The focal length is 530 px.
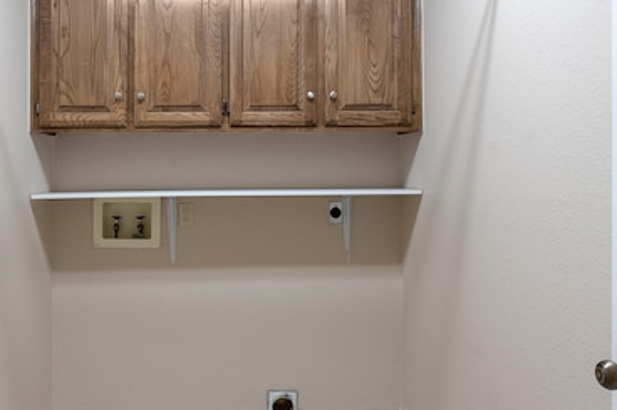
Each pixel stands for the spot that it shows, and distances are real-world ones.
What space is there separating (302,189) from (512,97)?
1.15 metres

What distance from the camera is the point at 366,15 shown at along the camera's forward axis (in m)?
2.32

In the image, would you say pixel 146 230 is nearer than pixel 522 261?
No

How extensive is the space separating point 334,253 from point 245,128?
78cm

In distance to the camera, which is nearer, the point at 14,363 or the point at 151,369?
the point at 14,363

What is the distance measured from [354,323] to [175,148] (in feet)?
4.01

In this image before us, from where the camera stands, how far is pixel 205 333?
8.47ft

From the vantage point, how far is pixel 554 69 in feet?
4.49

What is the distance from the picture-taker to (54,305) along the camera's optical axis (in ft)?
8.22

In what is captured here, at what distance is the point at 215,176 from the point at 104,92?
64 centimetres

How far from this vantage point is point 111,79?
222cm

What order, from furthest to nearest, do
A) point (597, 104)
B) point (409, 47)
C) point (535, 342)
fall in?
point (409, 47) → point (535, 342) → point (597, 104)

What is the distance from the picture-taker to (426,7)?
2298mm

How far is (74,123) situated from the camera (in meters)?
2.21

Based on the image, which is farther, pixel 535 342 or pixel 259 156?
pixel 259 156

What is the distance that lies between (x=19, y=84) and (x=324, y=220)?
1496mm

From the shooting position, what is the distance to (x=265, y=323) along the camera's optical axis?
8.57 ft

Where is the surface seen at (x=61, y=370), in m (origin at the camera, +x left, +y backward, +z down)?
(1.20, -2.52, 0.80)

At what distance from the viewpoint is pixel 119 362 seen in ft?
8.34

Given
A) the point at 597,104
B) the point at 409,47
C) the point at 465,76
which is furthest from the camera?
the point at 409,47

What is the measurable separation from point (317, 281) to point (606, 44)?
1.73 metres

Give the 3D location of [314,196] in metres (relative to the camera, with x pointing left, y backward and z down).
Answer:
(-0.02, -2.57, -0.04)

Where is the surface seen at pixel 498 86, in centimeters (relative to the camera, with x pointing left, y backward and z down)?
(-58, -167, -37)
